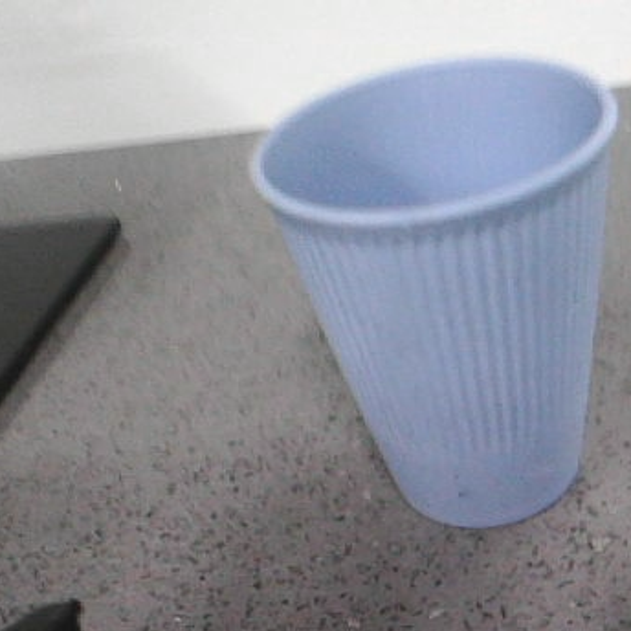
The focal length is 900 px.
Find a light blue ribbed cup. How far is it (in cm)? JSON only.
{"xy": [448, 296], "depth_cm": 18.7}
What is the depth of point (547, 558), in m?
0.241
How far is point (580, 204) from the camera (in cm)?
18.7
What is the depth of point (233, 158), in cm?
47.6
